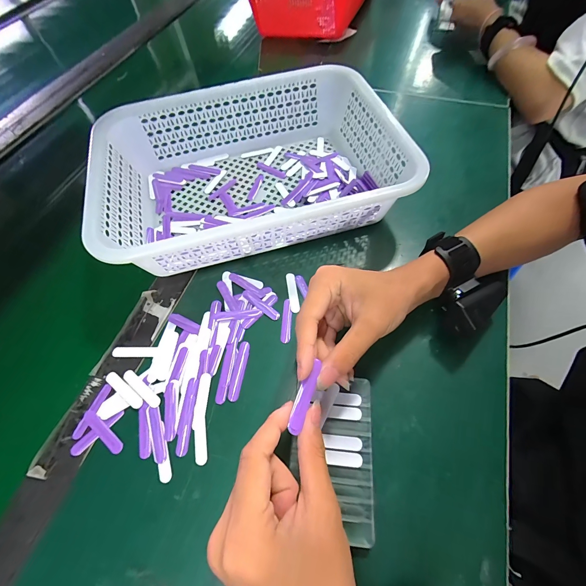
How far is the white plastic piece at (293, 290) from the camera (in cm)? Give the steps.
Edge pixels: (289, 273), (295, 313)
Actual size ≈ 4.7 cm
Size in the image = √((295 - 289)² + (313 - 273)²) = 40 px
Focal length ≈ 290 px
Depth = focal length × actual size / size in the image = 290 × 4.7 / 40 = 34.1 cm
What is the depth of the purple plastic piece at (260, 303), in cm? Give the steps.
Edge pixels: (243, 291), (278, 319)
Actual size ≈ 5.0 cm
Size in the image = √((278 - 243)² + (319 - 291)²) = 45 px
Depth = focal length × actual size / size in the image = 290 × 5.0 / 45 = 32.2 cm
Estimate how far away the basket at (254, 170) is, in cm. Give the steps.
Edge pixels: (81, 239), (424, 153)
Actual size ≈ 45.0 cm
Size in the image = √((424 - 81)² + (239 - 153)²) = 354 px
Depth = focal length × actual size / size in the image = 290 × 45.0 / 354 = 36.9 cm
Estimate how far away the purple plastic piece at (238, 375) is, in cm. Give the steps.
Edge pixels: (246, 341), (230, 401)
Actual size ≈ 6.2 cm
Size in the image = √((246 - 230)² + (401 - 341)²) = 62 px
Depth = focal length × actual size / size in the image = 290 × 6.2 / 62 = 29.0 cm
